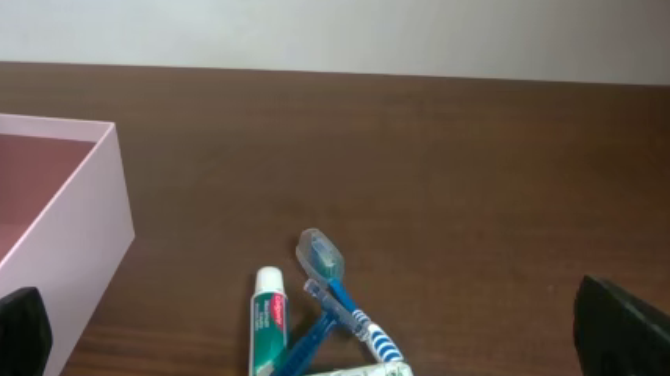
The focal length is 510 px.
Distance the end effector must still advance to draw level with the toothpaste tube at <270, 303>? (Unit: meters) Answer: about 0.143m
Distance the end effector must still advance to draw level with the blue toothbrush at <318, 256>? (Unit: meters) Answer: about 0.187m
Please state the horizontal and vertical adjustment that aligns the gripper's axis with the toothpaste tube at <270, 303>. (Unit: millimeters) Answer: left: 13mm, down: 133mm
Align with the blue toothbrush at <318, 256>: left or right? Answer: right
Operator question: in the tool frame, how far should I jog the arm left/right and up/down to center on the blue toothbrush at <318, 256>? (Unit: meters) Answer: right: 0.016m, down: 0.135m
